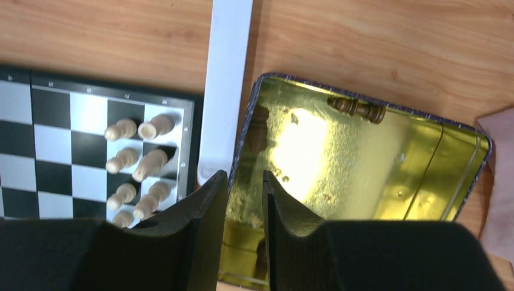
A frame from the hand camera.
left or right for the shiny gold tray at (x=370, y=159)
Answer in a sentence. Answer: To reach the shiny gold tray at (x=370, y=159), the hand has to go right.
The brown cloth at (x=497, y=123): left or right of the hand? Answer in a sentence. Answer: Relative to the end effector, the brown cloth at (x=497, y=123) falls on the right.
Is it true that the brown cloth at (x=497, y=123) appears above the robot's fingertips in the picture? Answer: Yes.
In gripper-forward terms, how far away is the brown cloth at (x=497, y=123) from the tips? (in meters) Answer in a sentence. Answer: Projected onto the approach axis, the distance from the fingertips to the brown cloth at (x=497, y=123) comes to 0.073 m.
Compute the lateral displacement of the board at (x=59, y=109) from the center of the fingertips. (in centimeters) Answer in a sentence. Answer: The arm's lateral step to align the jaws with the board at (x=59, y=109) is 15.8 cm left.
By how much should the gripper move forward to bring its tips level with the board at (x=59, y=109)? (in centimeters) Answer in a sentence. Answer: In the pointing direction, the distance still to close between the jaws and the board at (x=59, y=109) is 8.0 cm.
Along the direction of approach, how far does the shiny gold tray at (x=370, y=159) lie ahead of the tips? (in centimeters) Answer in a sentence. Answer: Along the gripper's pointing direction, the shiny gold tray at (x=370, y=159) lies ahead of the fingertips by 6.0 cm.
